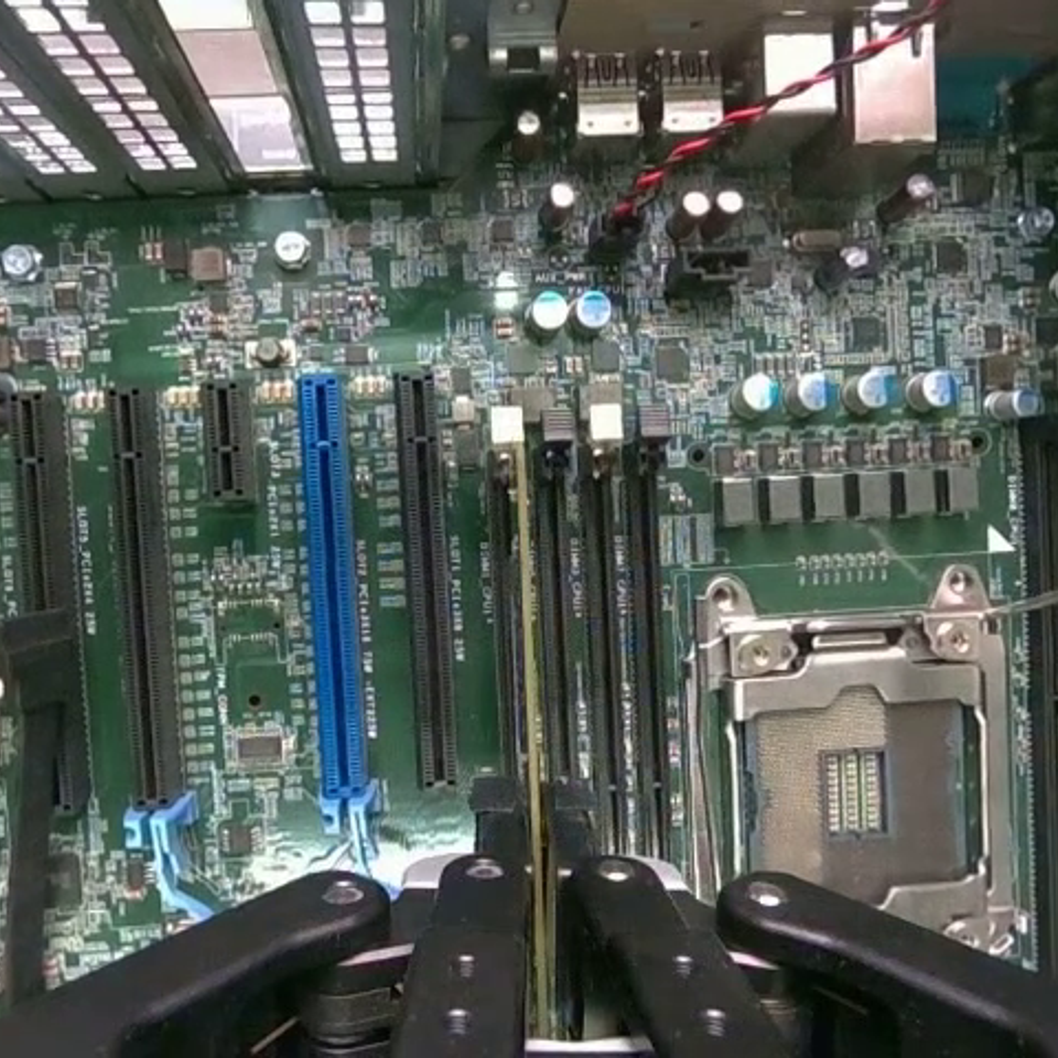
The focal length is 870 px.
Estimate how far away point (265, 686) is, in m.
0.19
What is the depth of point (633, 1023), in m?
0.08
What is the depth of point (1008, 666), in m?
0.20
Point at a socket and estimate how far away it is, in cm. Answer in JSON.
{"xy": [854, 759], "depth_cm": 19.9}
